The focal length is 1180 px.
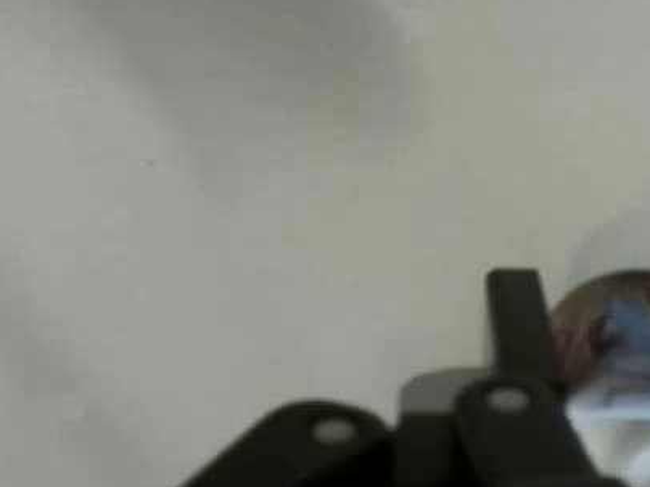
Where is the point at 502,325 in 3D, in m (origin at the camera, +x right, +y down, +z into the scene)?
(0.022, 0.010, 0.146)

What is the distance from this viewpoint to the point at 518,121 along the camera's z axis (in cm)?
22.5

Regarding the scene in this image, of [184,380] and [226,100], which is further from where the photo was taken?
[184,380]

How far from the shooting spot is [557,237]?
0.759 ft

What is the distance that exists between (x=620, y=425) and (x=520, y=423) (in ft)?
0.13

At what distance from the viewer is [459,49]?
223mm

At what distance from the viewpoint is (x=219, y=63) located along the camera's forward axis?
0.761 feet

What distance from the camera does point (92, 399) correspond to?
0.26m

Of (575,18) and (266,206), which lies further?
(266,206)

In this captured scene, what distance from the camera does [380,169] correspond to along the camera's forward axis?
0.766 ft

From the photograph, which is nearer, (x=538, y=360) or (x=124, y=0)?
(x=538, y=360)

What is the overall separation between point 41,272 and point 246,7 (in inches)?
2.88

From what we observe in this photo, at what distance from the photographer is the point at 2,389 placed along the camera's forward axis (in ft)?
0.87

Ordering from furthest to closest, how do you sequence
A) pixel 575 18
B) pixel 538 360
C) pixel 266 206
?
pixel 266 206 → pixel 575 18 → pixel 538 360

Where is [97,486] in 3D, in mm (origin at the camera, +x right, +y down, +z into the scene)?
(-51, 55, 270)

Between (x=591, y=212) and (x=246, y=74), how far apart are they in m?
0.07

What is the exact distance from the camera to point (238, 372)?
254mm

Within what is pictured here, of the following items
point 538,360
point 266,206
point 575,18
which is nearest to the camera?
point 538,360

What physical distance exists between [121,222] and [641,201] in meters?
0.10

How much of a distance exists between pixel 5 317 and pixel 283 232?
2.56 inches

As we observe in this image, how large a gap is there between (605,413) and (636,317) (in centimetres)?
1.4

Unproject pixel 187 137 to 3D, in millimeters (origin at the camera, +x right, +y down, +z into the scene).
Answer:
(-27, -21, 238)

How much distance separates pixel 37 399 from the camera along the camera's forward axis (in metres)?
0.27
